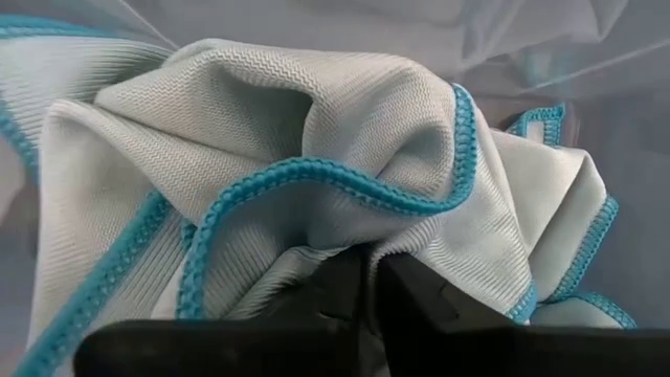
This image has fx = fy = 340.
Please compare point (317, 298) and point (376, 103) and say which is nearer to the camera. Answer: point (317, 298)
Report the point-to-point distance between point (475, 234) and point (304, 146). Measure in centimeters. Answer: 6.4 cm
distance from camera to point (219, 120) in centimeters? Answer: 8.4 cm
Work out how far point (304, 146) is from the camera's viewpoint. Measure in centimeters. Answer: 8.4 cm
